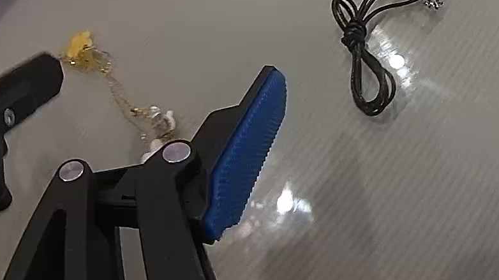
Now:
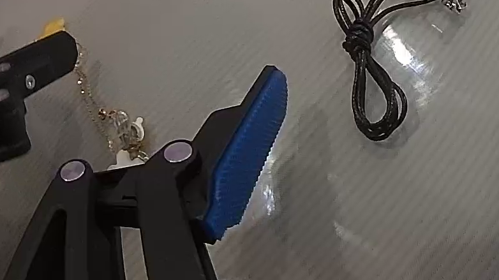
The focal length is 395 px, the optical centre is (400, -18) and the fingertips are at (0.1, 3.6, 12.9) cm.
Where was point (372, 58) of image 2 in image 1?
[366, 50]
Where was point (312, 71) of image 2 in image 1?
[310, 72]
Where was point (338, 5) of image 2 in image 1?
[336, 8]
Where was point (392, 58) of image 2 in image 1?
[381, 51]
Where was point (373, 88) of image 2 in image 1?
[368, 74]
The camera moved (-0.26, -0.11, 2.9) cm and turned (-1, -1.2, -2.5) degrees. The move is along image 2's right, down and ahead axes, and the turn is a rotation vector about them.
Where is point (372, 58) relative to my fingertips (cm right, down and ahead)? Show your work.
Same point in image 1: (366, 50)
Lens distortion: small
With the camera's turn undone = (366, 50) rotated by (1, 1.2, 2.5) degrees = (372, 41)
Parallax in y = 41 - 58 = -17 px
Pixels from centre = 41 - (-18) = 59 px
Depth = (focal length * move down - pixels from centre * move ahead) / parallax = (395 * (-0.11) - 59 * 2.9) / (-17) = (-43.45 - 171.1) / (-17) = -214.55 / (-17) = 12.6 cm
Right of the camera = (x - centre x) * depth / focal length = (372 - 400) * 12.6 / 395 = -0.9 cm
Down from the camera = (y - centre y) * depth / focal length = (58 - (-18)) * 12.6 / 395 = 2.4 cm
From the fingertips = (right, down, depth) - fingertips = (-0.9, 2.4, 12.6) - (0.1, 3.6, 12.9) = (-1.0, -1.2, -0.3) cm
Between the fingers? maybe
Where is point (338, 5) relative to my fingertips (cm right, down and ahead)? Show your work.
Same point in image 1: (336, 8)
Lens distortion: small
With the camera's turn undone = (336, 8) rotated by (1, 1.2, 2.5) degrees = (344, -2)
Parallax in y = -2 - 5 = -7 px, too small to triangulate
Depth by eye ~ 14.5 cm
Right of the camera = (x - centre x) * depth / focal length = (338 - 400) * 14.5 / 395 = -2.3 cm
Down from the camera = (y - centre y) * depth / focal length = (5 - (-18)) * 14.5 / 395 = 0.8 cm
From the fingertips = (right, down, depth) - fingertips = (-2.3, 0.8, 14.5) - (0.1, 3.6, 12.9) = (-2.4, -2.8, 1.6) cm
Between the fingers? no
